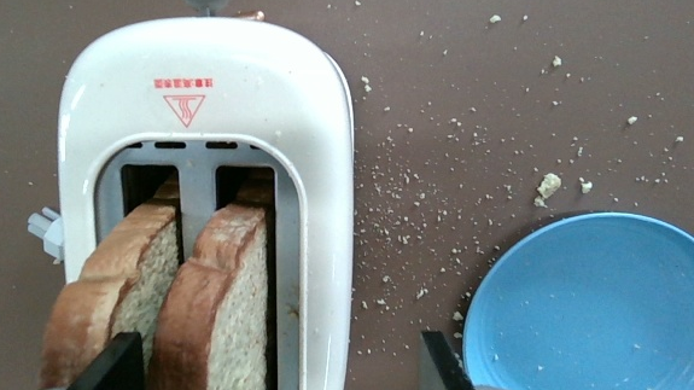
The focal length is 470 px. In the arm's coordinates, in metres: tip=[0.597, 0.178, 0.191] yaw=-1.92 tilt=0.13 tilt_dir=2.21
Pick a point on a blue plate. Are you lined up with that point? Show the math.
Blue plate: at (579, 319)
Where the gripper would land: (293, 292)
Gap right in the image: about 0.203 m
Gap up in the image: about -0.098 m
Image right, in the arm's axes = (cos(yaw), sin(yaw)) = (cos(-1.92), sin(-1.92)) = (-0.342, -0.940)
Image up, in the arm's axes = (-sin(yaw), cos(yaw)) = (0.940, -0.342)
Move = gap right * image right + gap up * image up = 0.203 * (-0.342, -0.940) + (-0.098) * (0.940, -0.342) = (-0.162, -0.157) m
New position = tip + move = (0.597, 0.178) + (-0.162, -0.157) = (0.435, 0.021) m
Length of the move = sqrt((-0.162)^2 + (-0.157)^2) = 0.226 m
Lined up (within 0.02 m)? 0.226 >= 0.02, so no
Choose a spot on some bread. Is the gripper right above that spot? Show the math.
Bread: at (206, 365)
Where the gripper would land: (293, 292)
Gap right in the image: about -0.017 m
Gap up in the image: about 0.010 m, ignoring height (the point only appears below the landing spot because of the viewpoint)
Image right, in the arm's axes = (cos(yaw), sin(yaw)) = (cos(-1.92), sin(-1.92)) = (-0.342, -0.940)
Image up, in the arm's axes = (-sin(yaw), cos(yaw)) = (0.940, -0.342)
Move = gap right * image right + gap up * image up = -0.017 * (-0.342, -0.940) + 0.010 * (0.940, -0.342) = (0.015, 0.013) m
New position = tip + move = (0.597, 0.178) + (0.015, 0.013) = (0.612, 0.191) m
Length of the move = sqrt(0.015^2 + 0.013^2) = 0.01985 m
Lined up (within 0.02 m)? 0.01985 < 0.02, so yes
